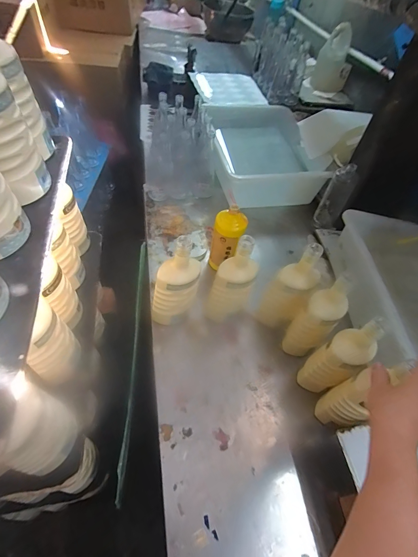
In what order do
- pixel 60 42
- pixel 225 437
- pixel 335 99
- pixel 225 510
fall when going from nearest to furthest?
pixel 225 510 → pixel 225 437 → pixel 335 99 → pixel 60 42

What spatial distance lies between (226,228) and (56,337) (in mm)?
442

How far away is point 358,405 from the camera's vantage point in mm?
509

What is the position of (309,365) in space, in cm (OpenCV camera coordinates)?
(20.9, 18.1, 61.7)

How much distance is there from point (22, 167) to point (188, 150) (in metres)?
0.601

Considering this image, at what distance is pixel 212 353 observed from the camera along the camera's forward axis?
0.697 metres

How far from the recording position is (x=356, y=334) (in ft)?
1.747

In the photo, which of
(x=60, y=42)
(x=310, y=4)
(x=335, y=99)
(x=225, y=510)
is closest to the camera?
(x=225, y=510)

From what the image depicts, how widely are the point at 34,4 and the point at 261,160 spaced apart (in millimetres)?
1334

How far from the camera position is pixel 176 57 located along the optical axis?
1.966m

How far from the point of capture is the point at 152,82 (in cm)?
141.8

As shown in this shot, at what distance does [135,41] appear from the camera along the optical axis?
199.0cm

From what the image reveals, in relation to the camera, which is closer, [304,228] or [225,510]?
[225,510]

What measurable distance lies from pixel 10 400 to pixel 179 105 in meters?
0.983

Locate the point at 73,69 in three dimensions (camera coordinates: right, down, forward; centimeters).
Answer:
(-82.7, -127.2, 181.4)

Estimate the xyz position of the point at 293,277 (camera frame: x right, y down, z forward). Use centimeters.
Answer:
(17.8, -0.1, 62.8)

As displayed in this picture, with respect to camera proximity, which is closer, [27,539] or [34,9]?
[27,539]

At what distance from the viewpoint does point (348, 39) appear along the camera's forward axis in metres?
1.240

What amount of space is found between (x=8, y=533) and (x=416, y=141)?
5.330ft

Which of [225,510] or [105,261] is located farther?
[105,261]

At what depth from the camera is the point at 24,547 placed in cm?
91.5

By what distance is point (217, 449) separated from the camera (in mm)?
574

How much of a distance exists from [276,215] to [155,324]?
0.584m
